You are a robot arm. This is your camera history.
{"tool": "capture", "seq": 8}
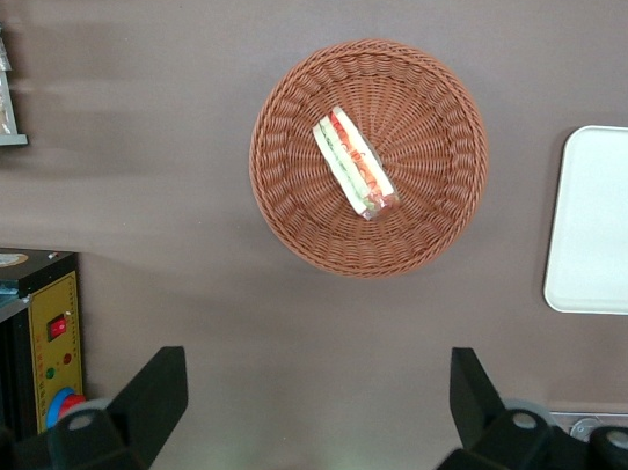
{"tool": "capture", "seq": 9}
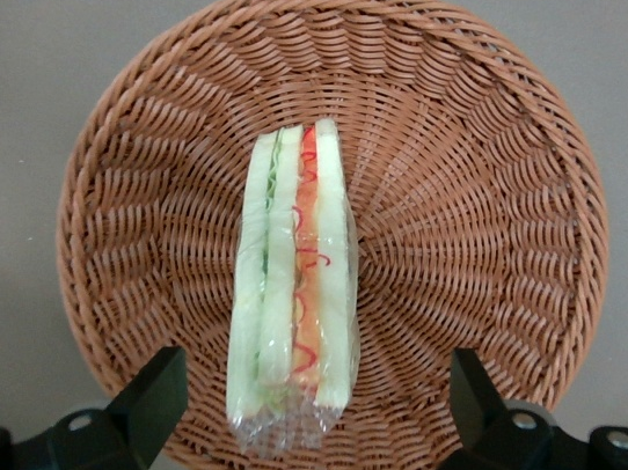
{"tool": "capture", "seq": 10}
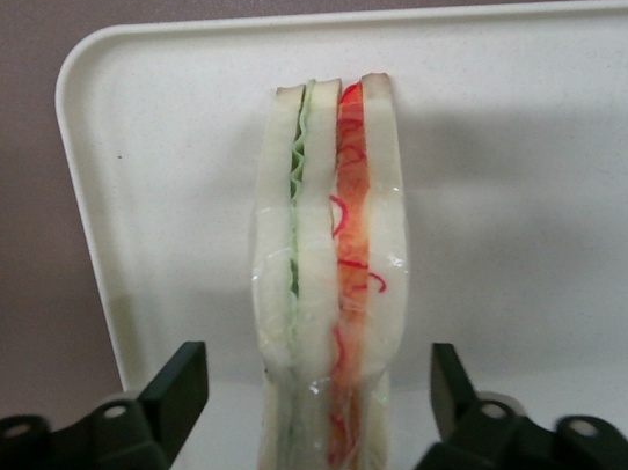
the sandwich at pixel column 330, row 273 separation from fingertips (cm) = 4.1
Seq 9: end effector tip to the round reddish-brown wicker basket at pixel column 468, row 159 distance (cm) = 15.8
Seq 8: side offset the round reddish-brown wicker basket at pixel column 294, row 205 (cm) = 6.6 left
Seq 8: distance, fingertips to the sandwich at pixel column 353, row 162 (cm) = 36.8
